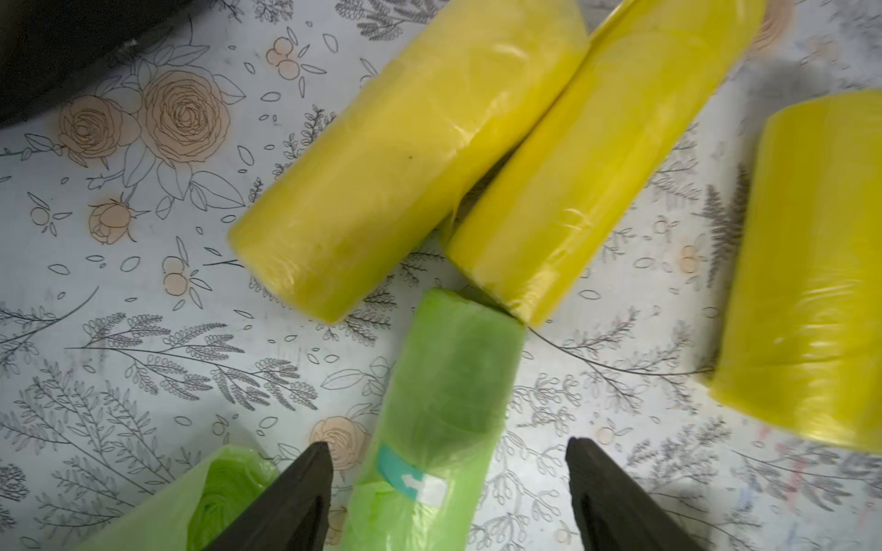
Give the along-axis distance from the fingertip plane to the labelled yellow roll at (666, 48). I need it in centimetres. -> 6.8 cm
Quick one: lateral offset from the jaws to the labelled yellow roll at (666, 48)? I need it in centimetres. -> 7.6 cm to the right
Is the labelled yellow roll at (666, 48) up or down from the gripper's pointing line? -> up
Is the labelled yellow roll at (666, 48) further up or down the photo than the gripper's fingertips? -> up
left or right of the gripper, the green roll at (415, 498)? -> left
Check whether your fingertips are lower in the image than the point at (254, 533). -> no
